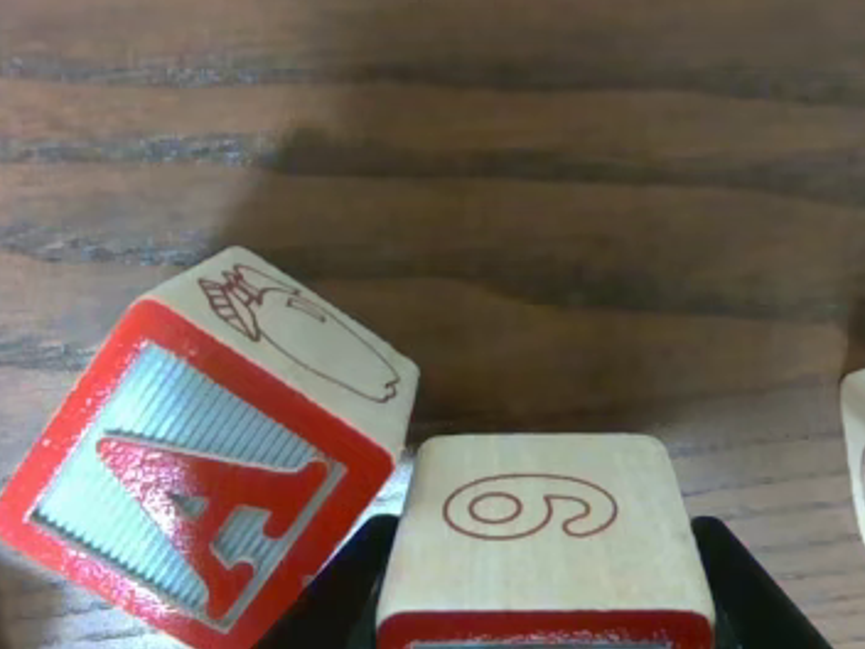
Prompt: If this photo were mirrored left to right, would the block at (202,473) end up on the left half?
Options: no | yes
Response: no

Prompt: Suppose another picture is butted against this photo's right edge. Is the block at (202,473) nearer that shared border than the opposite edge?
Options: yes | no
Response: no

